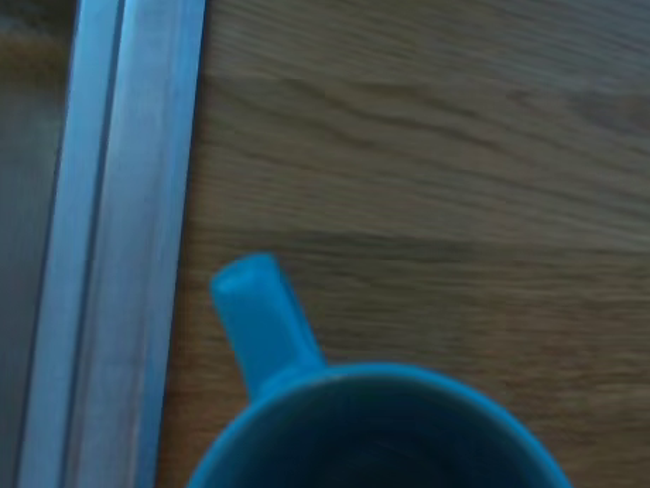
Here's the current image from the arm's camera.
The spot at (201, 177) is how far from the camera?
Answer:
About 276 mm
depth of the spot at (109, 43)
Answer:
About 278 mm
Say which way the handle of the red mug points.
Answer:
The mug is blue, not red, and its handle points toward the upper left.
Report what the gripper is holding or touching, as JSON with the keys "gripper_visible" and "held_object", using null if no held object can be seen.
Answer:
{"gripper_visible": false, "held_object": null}
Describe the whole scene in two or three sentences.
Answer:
A blue mug, partly cut off by the bottom of the photo, is seen from above against a wooden surface with visible grain. Along the left side runs a metallic-looking strip with a groove, with a darker area beyond it. The image is somewhat dim and blurry.
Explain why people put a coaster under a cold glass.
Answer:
A coaster catches the condensation so it doesn't leave a water ring on the table.
Depth of the mug @ (382, 478) from the viewer?
Answer:
About 248 mm
how far away is the spot at (266, 2) from the mug @ (382, 478)
Answer:
About 158 mm
